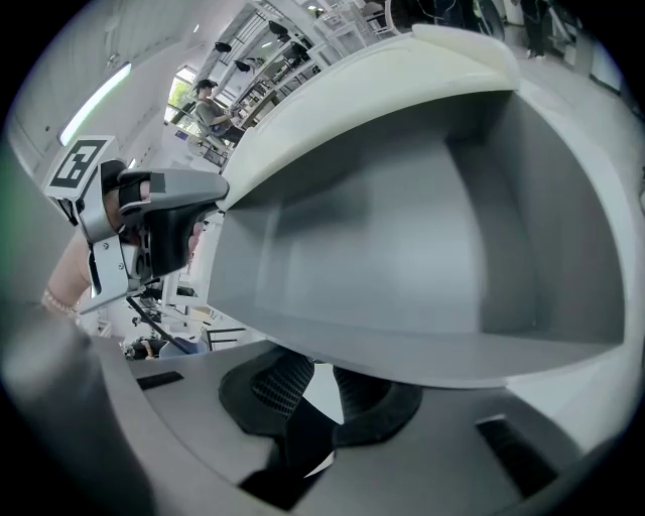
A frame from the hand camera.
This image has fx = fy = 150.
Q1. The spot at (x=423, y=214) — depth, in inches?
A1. 3.8 inches

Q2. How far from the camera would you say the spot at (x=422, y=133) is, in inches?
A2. 3.7 inches

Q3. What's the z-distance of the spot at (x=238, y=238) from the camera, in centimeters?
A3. 15.1 centimeters

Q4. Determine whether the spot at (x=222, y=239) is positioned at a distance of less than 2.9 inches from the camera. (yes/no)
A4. no

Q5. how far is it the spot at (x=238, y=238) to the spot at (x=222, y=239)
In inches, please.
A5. 0.7 inches

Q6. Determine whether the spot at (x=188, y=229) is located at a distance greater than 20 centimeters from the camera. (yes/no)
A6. no

